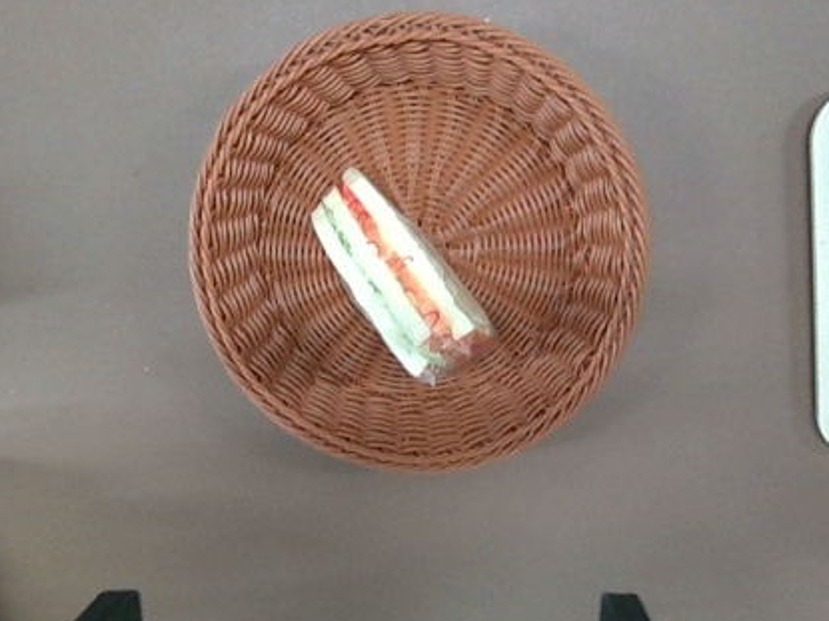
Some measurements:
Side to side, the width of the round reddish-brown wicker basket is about 289 mm.
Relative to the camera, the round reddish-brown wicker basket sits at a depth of 524 mm.
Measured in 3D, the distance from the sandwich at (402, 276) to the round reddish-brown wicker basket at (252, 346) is 129 mm.
